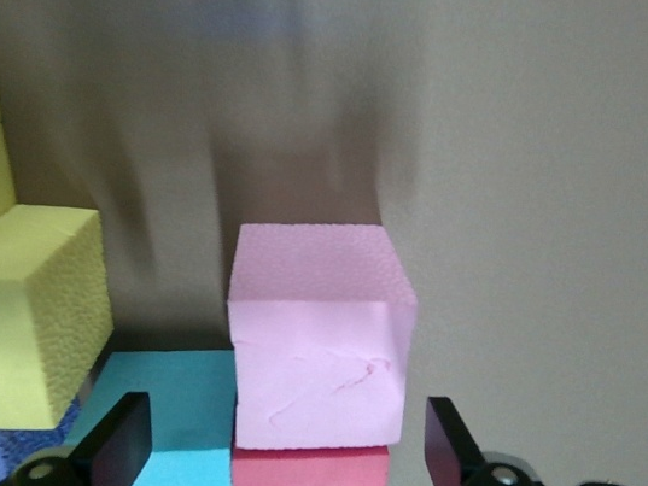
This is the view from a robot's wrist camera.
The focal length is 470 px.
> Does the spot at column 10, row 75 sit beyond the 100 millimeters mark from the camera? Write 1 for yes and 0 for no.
1
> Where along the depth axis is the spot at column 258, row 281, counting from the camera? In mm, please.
150 millimeters
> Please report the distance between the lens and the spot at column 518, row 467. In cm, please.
10.7 centimeters
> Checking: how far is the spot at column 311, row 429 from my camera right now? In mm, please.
163 millimeters
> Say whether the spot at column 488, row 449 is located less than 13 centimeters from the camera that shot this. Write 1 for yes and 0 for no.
0
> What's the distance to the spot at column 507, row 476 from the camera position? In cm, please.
10.4 centimeters
